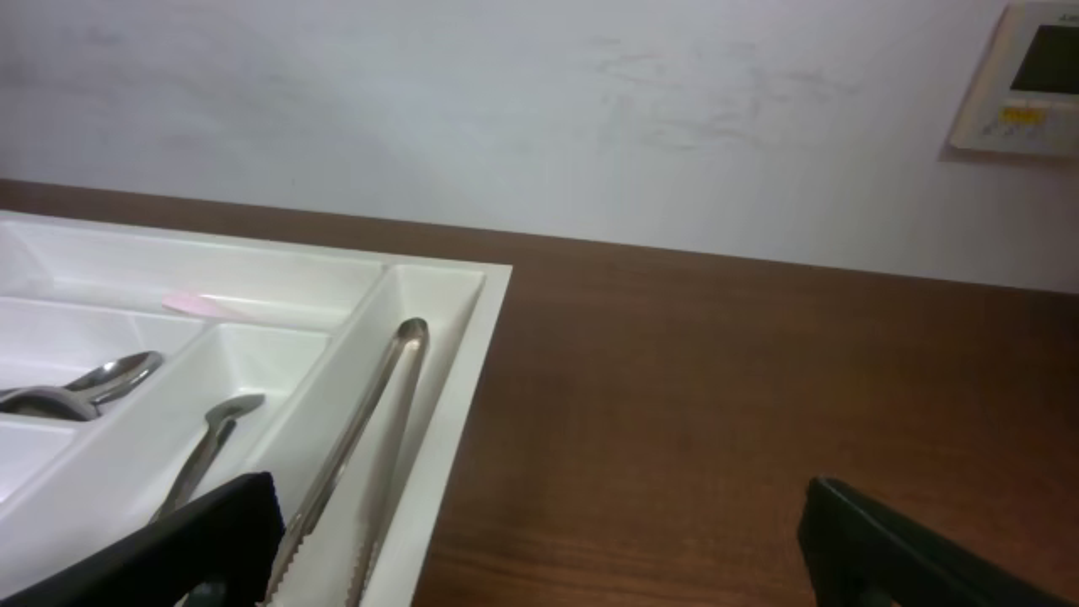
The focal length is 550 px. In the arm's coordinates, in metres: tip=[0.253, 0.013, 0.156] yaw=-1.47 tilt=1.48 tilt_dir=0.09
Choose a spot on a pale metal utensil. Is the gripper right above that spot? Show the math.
Pale metal utensil: at (223, 415)
Where the gripper would land: below the image
Offset right in the image: about -0.186 m
Offset up in the image: about 0.195 m
Image right, in the arm's axes = (cos(yaw), sin(yaw)) = (cos(-1.47), sin(-1.47)) = (0.101, -0.995)
Image up, in the arm's axes = (-sin(yaw), cos(yaw)) = (0.995, 0.101)
Move = offset right * image right + offset up * image up = -0.186 * (0.101, -0.995) + 0.195 * (0.995, 0.101) = (0.175, 0.205) m
New position = tip + move = (0.253, 0.013) + (0.175, 0.205) = (0.428, 0.218) m
Distance to move = sqrt(0.175^2 + 0.205^2) = 0.270 m
Lined up (within 0.02 m)? 0.270 >= 0.02, so no
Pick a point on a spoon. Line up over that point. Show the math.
Spoon: at (69, 402)
Where the gripper would land: below the image
Offset right in the image: about -0.281 m
Offset up in the image: about 0.195 m
Image right, in the arm's axes = (cos(yaw), sin(yaw)) = (cos(-1.47), sin(-1.47)) = (0.101, -0.995)
Image up, in the arm's axes = (-sin(yaw), cos(yaw)) = (0.995, 0.101)
Move = offset right * image right + offset up * image up = -0.281 * (0.101, -0.995) + 0.195 * (0.995, 0.101) = (0.166, 0.299) m
New position = tip + move = (0.253, 0.013) + (0.166, 0.299) = (0.419, 0.312) m
Distance to move = sqrt(0.166^2 + 0.299^2) = 0.342 m
Lined up before the move (within 0.02 m)? 0.342 >= 0.02, so no
